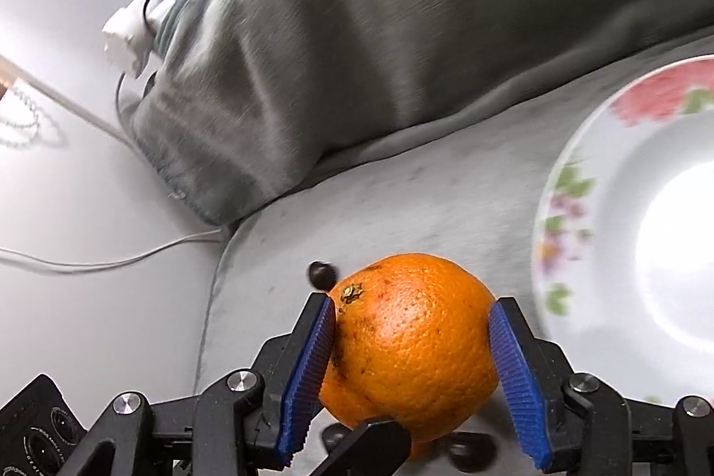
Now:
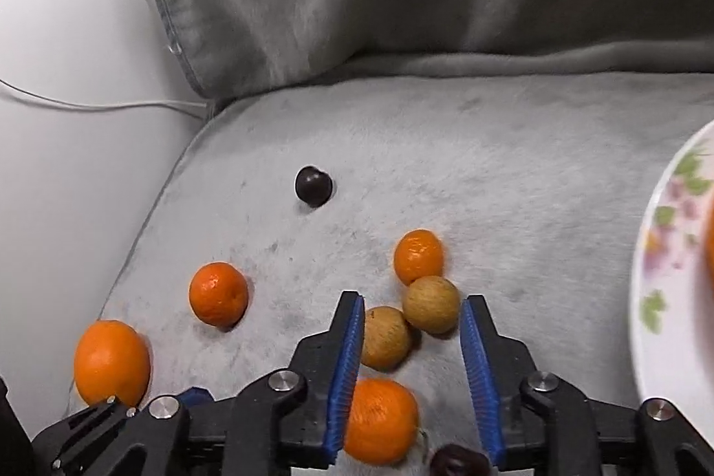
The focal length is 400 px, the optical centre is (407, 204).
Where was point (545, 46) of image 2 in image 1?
[458, 104]
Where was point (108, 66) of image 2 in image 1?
[129, 224]
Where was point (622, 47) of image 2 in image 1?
[516, 81]
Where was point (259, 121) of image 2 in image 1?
[267, 233]
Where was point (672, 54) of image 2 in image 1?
[558, 70]
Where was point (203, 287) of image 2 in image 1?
hidden
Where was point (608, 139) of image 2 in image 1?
[519, 168]
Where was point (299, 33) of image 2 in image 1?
[272, 157]
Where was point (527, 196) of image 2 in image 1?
[469, 237]
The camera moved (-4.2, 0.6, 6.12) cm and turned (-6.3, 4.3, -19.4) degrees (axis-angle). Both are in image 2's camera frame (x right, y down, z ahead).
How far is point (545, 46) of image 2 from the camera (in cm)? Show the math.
Same point in image 1: (458, 104)
Lens distortion: too large to triangulate
Depth ≈ 23.0 cm
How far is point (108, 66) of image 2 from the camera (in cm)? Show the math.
Same point in image 1: (129, 224)
Lens distortion: too large to triangulate
Depth ≈ 31.7 cm
